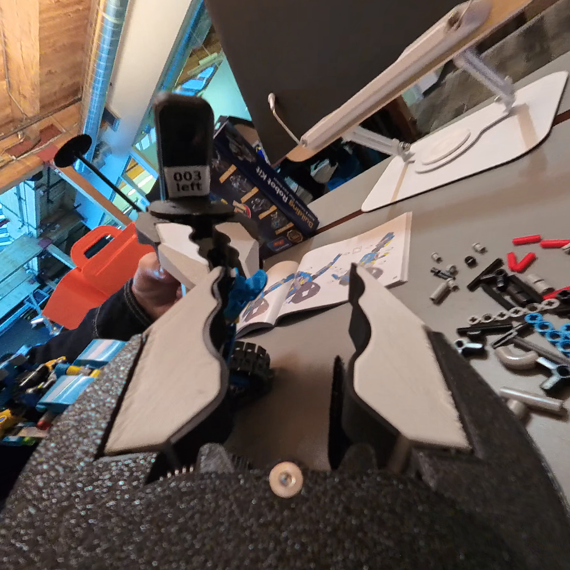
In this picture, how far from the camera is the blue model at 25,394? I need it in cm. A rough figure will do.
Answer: 22 cm
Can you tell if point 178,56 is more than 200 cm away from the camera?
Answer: yes
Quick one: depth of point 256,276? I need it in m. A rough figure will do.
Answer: 0.15 m
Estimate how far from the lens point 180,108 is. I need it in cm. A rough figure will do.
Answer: 22 cm
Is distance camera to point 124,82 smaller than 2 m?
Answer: no
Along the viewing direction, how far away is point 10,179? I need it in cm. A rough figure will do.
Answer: 449 cm
